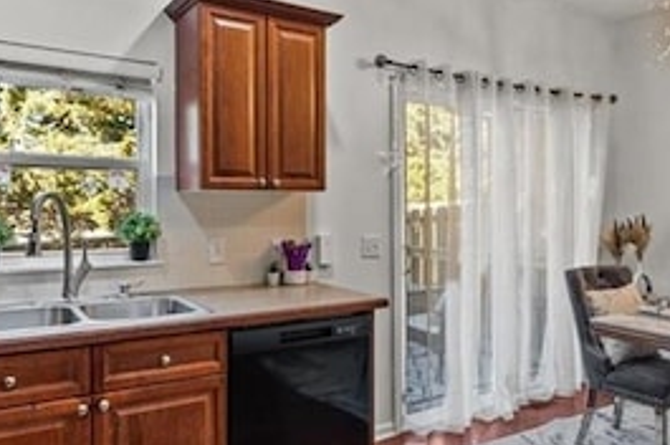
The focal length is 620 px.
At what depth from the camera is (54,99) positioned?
102 inches

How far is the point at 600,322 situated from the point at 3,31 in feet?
9.44

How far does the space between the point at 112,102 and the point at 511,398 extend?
9.63 feet

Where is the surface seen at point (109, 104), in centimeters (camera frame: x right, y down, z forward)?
(-100, -53, 271)

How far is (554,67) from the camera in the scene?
4349mm

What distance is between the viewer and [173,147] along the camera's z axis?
109 inches

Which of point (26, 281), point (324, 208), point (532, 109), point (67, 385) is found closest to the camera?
point (67, 385)

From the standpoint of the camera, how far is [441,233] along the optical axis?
3674mm

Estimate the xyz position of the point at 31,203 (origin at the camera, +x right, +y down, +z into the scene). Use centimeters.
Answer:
(-126, -8, 254)

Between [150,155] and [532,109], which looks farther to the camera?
[532,109]

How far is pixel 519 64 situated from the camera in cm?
413

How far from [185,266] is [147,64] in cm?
92

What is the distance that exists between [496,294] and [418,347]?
62cm

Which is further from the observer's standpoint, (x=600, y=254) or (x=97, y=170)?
(x=600, y=254)

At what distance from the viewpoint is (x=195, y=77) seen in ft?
8.36

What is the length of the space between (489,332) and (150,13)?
2.68 metres

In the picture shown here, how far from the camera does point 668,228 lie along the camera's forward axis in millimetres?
4472

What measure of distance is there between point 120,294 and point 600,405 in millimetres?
3090

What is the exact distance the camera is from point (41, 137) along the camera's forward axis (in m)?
2.57

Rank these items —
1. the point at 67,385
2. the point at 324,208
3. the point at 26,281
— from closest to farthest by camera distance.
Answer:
the point at 67,385, the point at 26,281, the point at 324,208

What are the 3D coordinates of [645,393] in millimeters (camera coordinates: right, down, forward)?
(1463, 796, 2936)

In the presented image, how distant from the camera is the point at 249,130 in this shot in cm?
265
